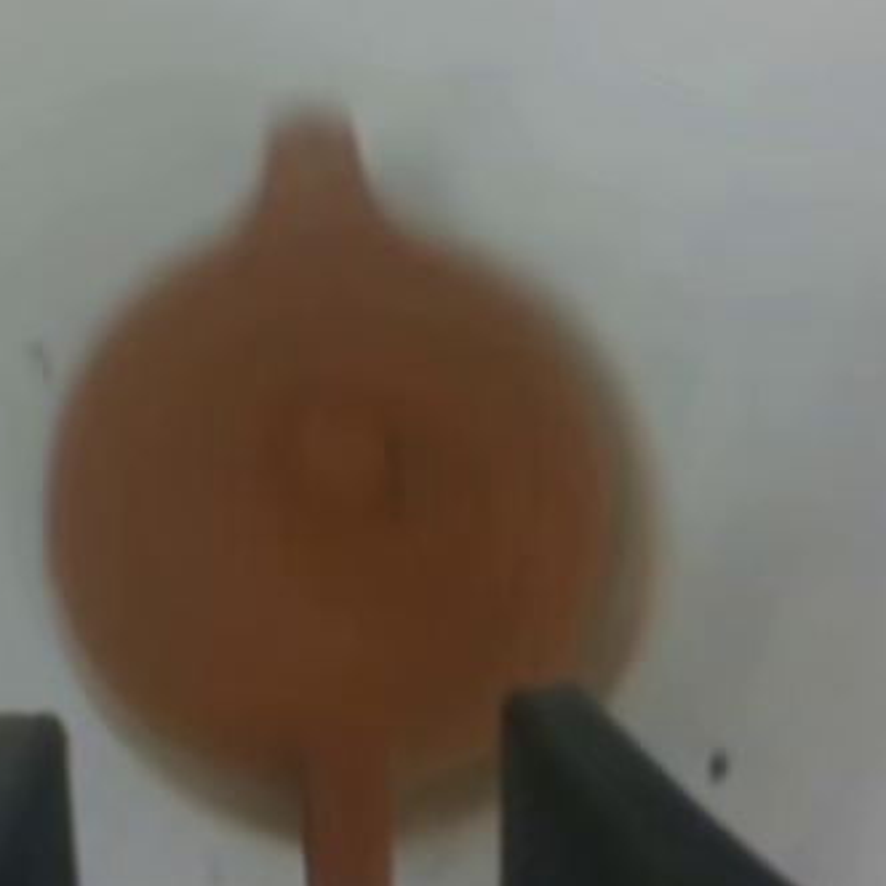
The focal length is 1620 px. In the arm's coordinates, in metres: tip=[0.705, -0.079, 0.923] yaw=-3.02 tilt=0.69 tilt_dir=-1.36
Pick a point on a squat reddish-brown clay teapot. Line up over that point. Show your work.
Squat reddish-brown clay teapot: pixel (329, 529)
Going straight down, the gripper lands at: (268, 813)
Offset right in the picture ≈ 0.011 m
Offset up in the picture ≈ 0.045 m
Picture right, in the arm's axes = (cos(yaw), sin(yaw)) = (cos(-3.02), sin(-3.02)) = (-0.993, -0.121)
Picture up, in the arm's axes = (-sin(yaw), cos(yaw)) = (0.121, -0.993)
Move = offset right × picture right + offset up × picture up = 0.011 × (-0.993, -0.121) + 0.045 × (0.121, -0.993) = (-0.005, -0.046) m
New position = tip + move = (0.705, -0.079) + (-0.005, -0.046) = (0.700, -0.125) m
Distance to move = √((-0.005)² + (-0.046)²) = 0.046 m
Lined up already (within 0.02 m)? 0.046 ≥ 0.02, so no
